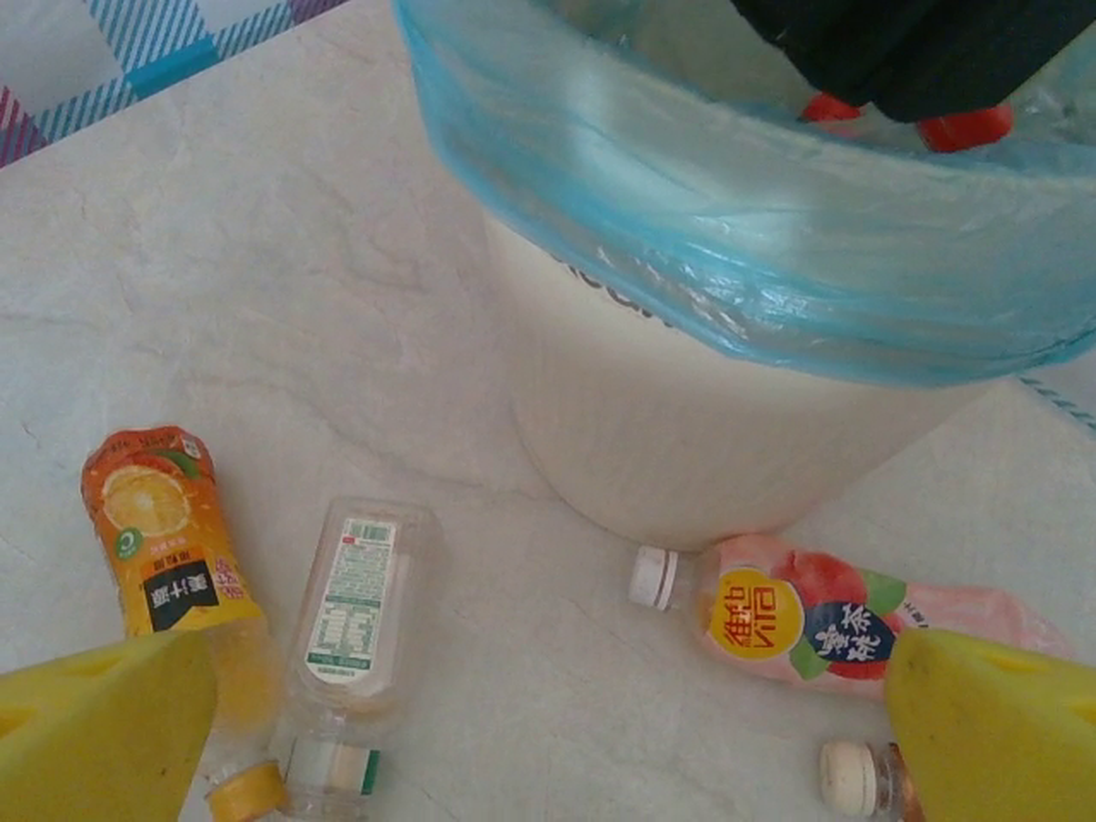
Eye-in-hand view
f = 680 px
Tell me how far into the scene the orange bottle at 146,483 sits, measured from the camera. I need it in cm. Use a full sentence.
Relative to the camera, the orange bottle at 146,483 sits at a depth of 34.0 cm.
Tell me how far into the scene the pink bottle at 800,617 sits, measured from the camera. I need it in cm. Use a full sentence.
Relative to the camera, the pink bottle at 800,617 sits at a depth of 31.4 cm.
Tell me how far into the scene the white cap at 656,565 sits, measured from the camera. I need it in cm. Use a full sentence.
Relative to the camera, the white cap at 656,565 sits at a depth of 34.0 cm.
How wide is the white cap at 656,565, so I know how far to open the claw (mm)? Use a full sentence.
Measured across, the white cap at 656,565 comes to 20 mm.
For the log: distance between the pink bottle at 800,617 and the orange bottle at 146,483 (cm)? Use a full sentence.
In the real scene, the pink bottle at 800,617 and the orange bottle at 146,483 are separated by 32.9 cm, point to point.
